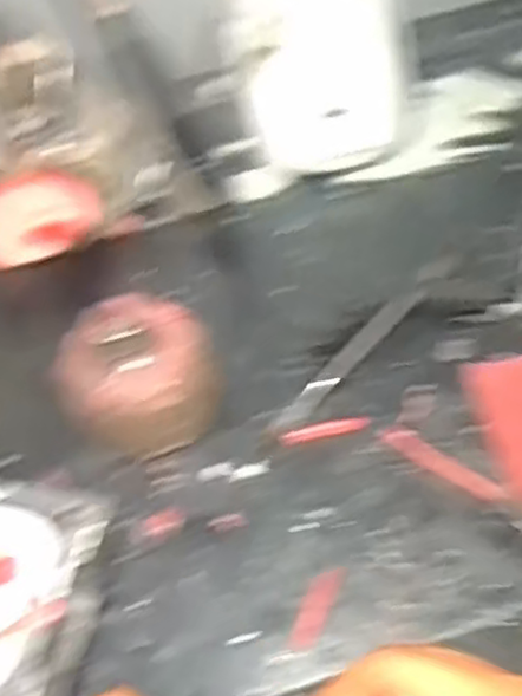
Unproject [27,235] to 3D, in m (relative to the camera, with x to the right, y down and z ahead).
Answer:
(-0.108, -0.049, 0.441)

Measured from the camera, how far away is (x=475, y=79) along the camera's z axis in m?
0.626

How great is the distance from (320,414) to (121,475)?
0.113 meters

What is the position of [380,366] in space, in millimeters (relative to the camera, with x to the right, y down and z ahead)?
(70, 12, 488)

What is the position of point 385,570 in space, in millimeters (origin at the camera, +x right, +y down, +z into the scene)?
(63, 111, 411)

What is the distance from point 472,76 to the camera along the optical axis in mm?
628

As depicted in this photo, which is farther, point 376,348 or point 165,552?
point 376,348

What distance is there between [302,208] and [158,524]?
0.236m

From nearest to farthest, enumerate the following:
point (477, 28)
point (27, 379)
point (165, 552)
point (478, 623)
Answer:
point (478, 623), point (165, 552), point (27, 379), point (477, 28)

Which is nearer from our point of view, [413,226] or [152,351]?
[152,351]

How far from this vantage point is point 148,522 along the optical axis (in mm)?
446

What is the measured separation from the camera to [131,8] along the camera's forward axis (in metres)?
0.638

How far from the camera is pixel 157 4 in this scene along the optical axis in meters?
0.646

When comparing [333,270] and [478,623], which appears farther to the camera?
[333,270]

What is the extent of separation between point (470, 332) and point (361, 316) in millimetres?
64

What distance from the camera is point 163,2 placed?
2.122ft

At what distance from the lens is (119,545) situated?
1.436 feet

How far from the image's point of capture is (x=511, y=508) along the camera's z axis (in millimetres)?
419

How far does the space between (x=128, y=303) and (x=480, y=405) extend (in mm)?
192

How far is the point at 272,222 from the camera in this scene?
567mm

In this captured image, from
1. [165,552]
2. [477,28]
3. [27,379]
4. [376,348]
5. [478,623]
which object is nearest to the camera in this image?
[478,623]

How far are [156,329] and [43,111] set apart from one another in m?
0.169
